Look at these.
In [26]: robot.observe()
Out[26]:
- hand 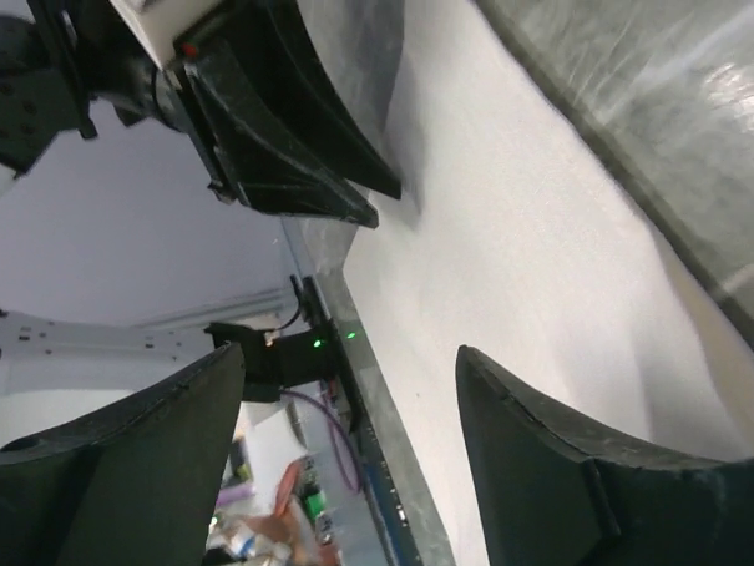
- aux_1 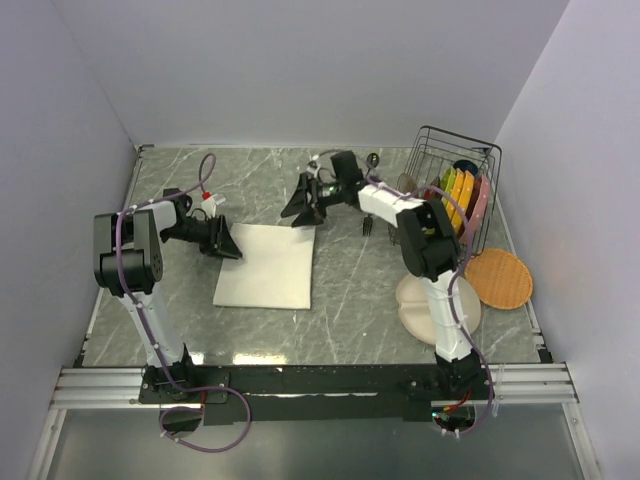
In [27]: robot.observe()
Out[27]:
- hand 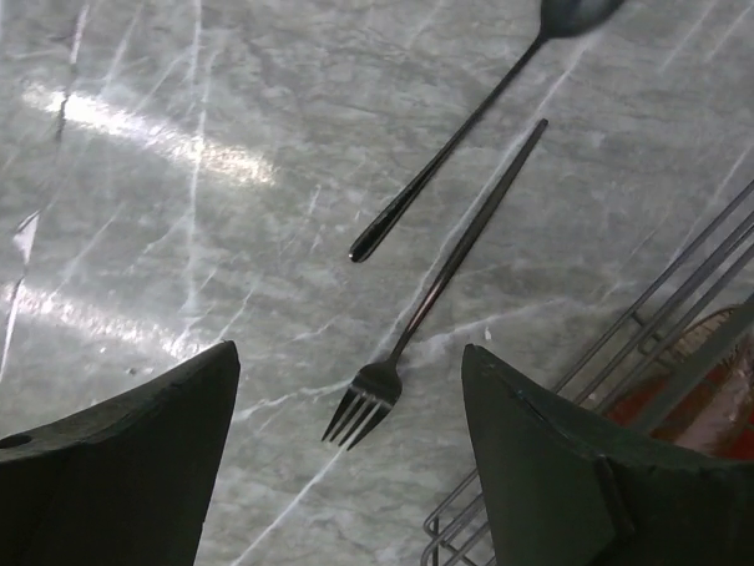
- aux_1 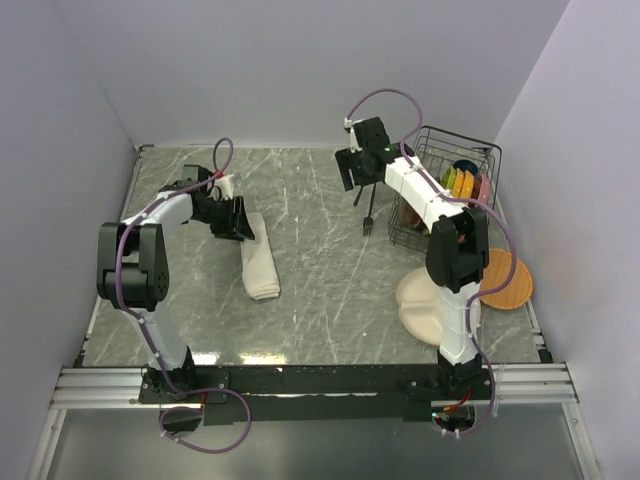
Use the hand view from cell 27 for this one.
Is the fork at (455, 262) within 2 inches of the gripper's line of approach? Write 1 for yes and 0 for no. 0
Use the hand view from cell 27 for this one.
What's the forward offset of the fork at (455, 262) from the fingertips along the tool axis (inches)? 4.3 inches from the fingertips.
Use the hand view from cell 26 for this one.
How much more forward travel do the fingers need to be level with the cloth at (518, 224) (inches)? That'd be 2.8 inches.
